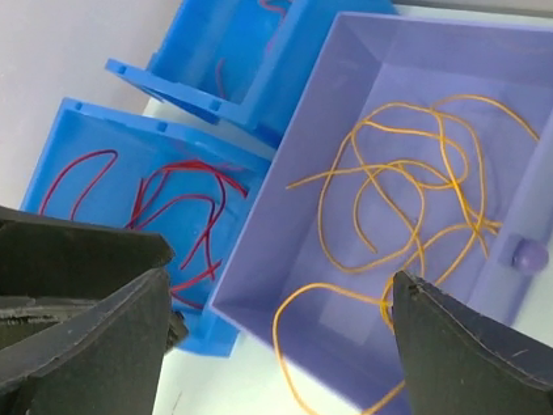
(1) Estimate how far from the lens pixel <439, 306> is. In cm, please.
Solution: 10.9 centimetres.
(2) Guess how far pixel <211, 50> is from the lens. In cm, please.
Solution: 54.2 centimetres.
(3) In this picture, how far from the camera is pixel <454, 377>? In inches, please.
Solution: 3.7 inches.
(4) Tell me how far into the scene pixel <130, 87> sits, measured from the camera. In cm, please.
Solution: 62.5 centimetres.
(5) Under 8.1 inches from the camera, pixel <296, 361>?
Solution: No.
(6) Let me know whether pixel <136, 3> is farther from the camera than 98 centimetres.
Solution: No.
